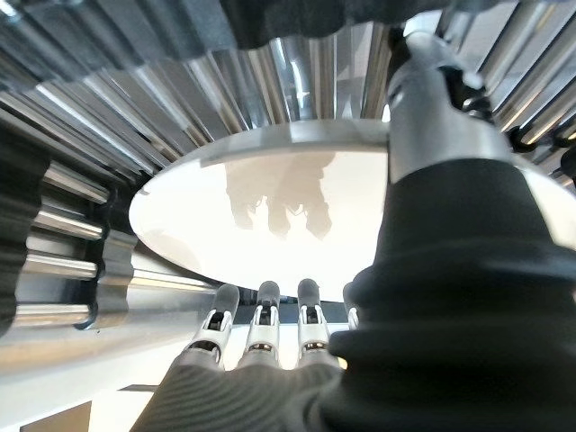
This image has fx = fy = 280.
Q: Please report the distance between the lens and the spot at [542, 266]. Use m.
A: 0.042 meters.
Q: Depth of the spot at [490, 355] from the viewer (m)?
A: 0.041 meters.
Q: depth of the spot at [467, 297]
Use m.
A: 0.045 meters.
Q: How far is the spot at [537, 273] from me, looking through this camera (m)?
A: 0.042 meters.
